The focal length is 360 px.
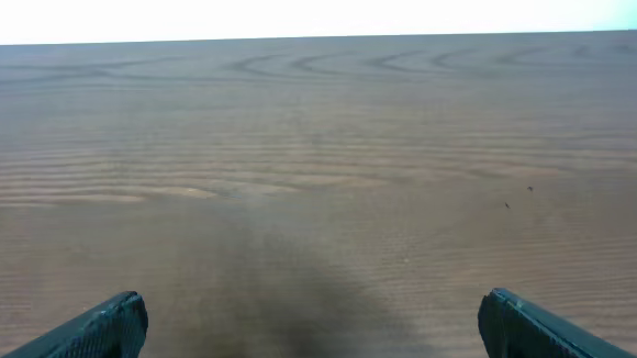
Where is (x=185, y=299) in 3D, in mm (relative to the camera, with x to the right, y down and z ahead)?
(-92, 83, 243)

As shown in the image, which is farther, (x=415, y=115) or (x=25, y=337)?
(x=415, y=115)

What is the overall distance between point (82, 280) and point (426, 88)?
1.386ft

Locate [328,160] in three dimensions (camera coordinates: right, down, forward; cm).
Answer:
(1.0, -1.8, 35.5)

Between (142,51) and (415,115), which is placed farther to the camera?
(142,51)

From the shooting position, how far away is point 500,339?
87 millimetres

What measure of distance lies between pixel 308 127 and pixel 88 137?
23.2 cm

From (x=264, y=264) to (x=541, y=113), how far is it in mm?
377

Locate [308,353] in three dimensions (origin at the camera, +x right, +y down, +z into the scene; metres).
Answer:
(-0.007, 0.108, 0.220)

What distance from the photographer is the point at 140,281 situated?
251 mm

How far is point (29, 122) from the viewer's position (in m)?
0.386

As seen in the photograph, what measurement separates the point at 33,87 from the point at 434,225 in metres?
0.502

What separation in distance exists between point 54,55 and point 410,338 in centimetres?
59.6

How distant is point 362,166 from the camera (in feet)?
1.146

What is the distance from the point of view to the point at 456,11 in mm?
592

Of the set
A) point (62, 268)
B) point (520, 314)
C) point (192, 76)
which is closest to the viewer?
point (520, 314)

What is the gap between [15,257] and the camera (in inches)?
10.31

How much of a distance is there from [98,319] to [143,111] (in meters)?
0.384

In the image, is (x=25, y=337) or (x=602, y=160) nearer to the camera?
(x=25, y=337)

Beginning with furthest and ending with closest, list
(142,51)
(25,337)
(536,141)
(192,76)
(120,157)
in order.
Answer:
(142,51), (192,76), (536,141), (120,157), (25,337)

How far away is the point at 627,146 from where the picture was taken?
38.6cm

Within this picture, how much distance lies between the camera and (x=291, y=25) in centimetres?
57.4

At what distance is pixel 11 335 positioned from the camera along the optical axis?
0.221 metres
